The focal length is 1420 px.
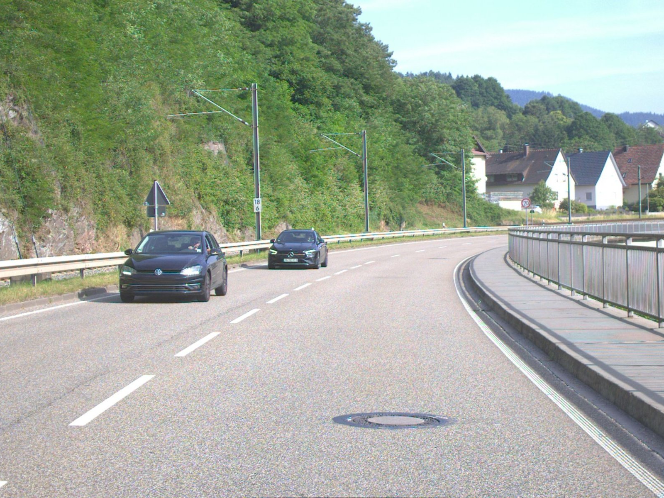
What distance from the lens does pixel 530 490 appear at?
27.3ft

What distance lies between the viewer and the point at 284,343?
18614 millimetres

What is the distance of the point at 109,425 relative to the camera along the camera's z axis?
10.8 meters

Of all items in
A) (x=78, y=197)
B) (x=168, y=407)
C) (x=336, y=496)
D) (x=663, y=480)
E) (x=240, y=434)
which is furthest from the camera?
(x=78, y=197)

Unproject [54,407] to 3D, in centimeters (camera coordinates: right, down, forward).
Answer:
(-231, 132, 1188)

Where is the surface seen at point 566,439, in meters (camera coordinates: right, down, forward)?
(1.72, 1.39, 10.41)

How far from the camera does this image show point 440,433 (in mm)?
10631

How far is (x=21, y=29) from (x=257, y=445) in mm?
47091

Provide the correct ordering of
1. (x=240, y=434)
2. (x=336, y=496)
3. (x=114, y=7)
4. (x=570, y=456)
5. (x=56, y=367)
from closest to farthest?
1. (x=336, y=496)
2. (x=570, y=456)
3. (x=240, y=434)
4. (x=56, y=367)
5. (x=114, y=7)

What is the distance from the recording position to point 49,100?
56.7 metres

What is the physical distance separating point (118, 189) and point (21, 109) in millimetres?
9150

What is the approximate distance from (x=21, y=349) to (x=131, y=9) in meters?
58.9

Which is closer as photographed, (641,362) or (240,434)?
(240,434)

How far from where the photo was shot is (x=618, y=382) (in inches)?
500

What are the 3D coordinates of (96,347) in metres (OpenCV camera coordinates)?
(-2.92, 1.21, 17.71)

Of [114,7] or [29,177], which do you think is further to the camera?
[114,7]

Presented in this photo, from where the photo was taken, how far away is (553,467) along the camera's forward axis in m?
9.16

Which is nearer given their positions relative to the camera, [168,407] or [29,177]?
[168,407]

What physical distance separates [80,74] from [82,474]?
179 ft

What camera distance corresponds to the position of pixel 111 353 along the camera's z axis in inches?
670

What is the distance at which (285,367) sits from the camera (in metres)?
15.4

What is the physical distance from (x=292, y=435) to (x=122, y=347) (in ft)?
24.6

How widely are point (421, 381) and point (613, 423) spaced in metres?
3.33
